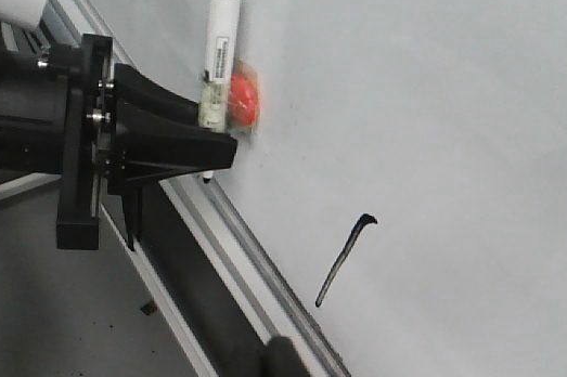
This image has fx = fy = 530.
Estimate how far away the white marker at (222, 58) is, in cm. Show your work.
Physical size ≈ 1.4 cm
Edge pixels: (205, 57), (233, 59)
Size in pixels = √((233 − 205)² + (59 − 57)²) = 28 px
Distance from the camera = focal length × physical size / size in pixels = 530 × 1.4 / 28 = 26.5 cm
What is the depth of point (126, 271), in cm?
129.5
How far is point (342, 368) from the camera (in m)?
0.34
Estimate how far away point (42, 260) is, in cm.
127.7
